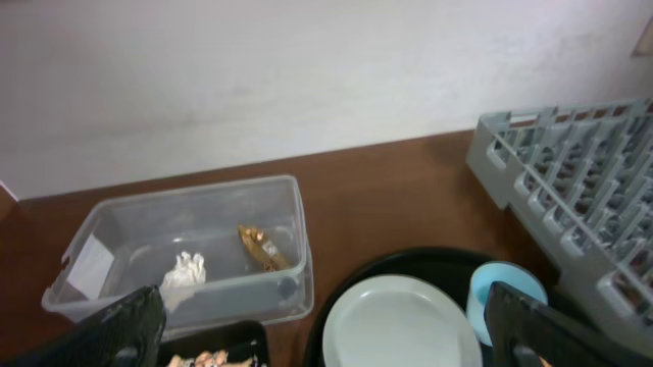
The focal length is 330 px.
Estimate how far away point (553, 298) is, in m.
0.44
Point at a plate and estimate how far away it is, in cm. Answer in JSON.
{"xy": [398, 325], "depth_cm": 43.5}
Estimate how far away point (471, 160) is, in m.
0.68
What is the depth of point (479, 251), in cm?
52.5
